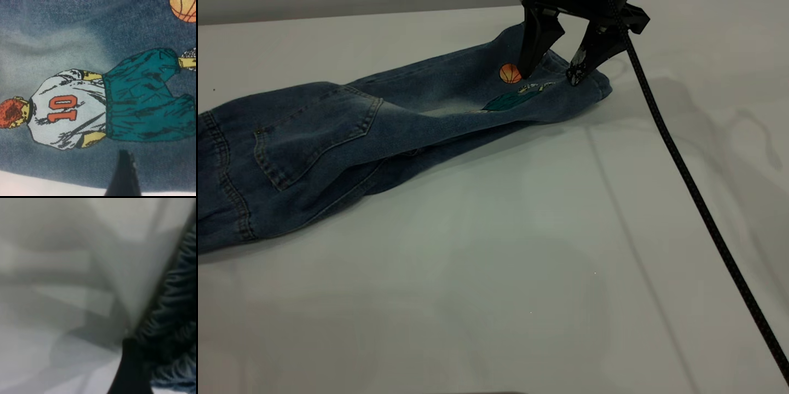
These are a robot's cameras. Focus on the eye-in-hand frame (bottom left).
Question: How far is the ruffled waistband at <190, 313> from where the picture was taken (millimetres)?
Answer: 122mm

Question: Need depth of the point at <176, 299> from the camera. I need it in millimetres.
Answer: 118mm

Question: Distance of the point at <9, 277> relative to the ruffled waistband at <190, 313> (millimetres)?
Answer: 85mm

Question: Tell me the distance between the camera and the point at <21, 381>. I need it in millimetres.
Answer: 110mm

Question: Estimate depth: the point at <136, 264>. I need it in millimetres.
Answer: 105mm

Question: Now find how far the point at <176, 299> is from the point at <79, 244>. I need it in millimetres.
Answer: 56mm

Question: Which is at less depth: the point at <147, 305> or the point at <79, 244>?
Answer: the point at <79, 244>

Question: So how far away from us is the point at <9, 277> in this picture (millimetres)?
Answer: 83mm

